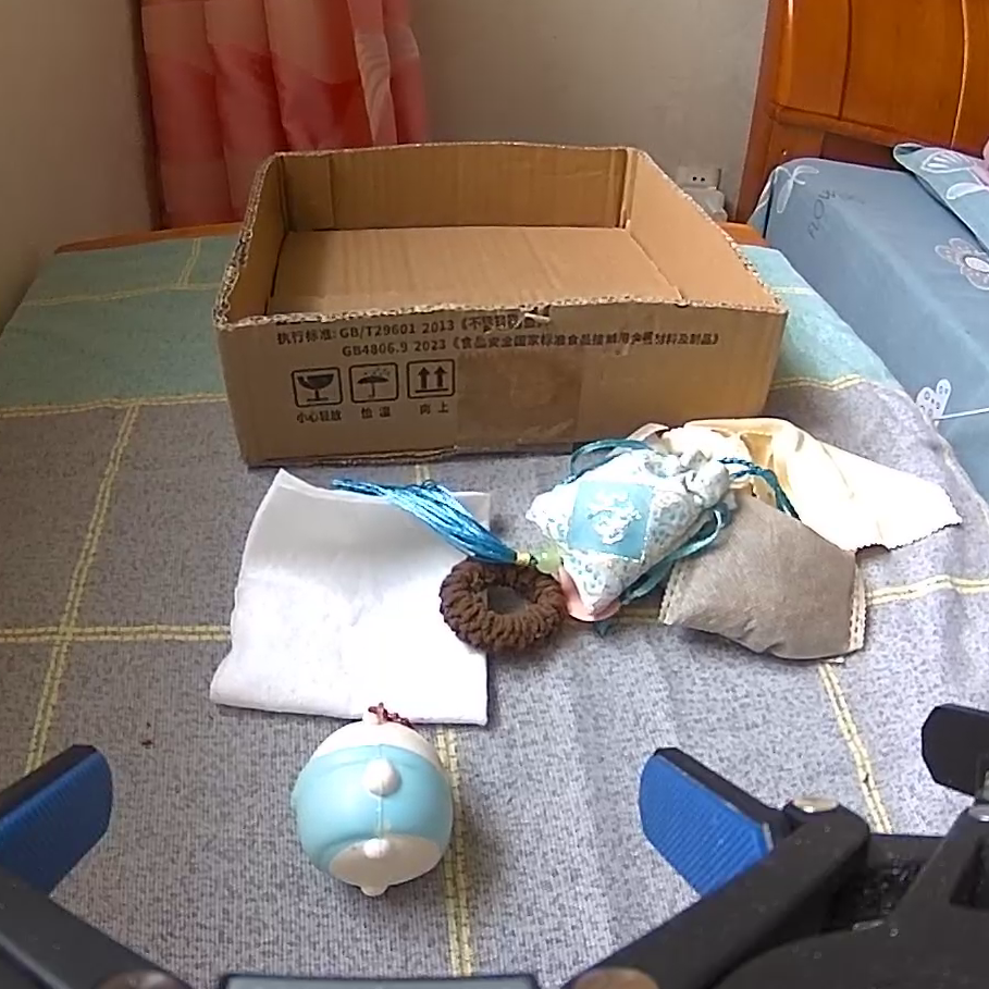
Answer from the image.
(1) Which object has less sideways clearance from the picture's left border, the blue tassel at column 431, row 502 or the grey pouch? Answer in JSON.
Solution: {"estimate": "the blue tassel"}
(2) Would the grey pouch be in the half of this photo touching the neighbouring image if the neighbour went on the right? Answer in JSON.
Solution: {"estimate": "yes"}
